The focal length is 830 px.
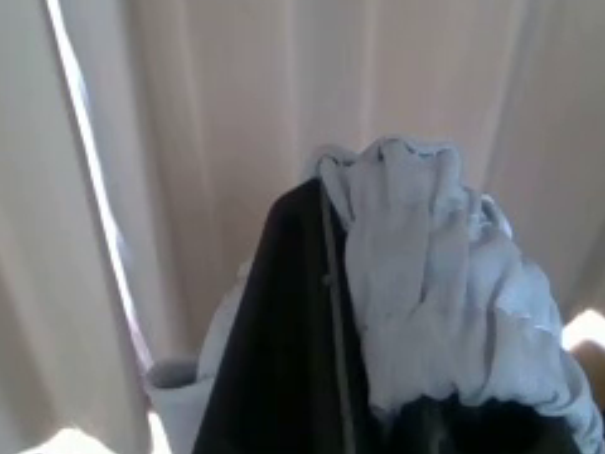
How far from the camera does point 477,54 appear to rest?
0.769 m

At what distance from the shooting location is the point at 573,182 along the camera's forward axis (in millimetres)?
978

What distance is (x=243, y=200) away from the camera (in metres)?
0.859

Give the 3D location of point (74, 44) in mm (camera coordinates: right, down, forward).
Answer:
(-172, -139, 626)

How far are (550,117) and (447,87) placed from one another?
0.499 feet

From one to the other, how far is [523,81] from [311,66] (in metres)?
0.232

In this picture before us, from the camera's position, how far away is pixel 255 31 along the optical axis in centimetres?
69.8

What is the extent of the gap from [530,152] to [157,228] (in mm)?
418

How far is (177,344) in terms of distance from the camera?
38.07 inches

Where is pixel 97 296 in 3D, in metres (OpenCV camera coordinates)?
(-0.218, 0.073, 0.877)

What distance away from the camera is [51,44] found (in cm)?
62.3

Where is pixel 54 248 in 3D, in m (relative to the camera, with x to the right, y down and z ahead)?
(-0.249, 0.021, 0.827)

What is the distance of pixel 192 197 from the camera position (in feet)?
2.783

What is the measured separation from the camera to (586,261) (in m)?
1.116

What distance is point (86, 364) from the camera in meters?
0.995
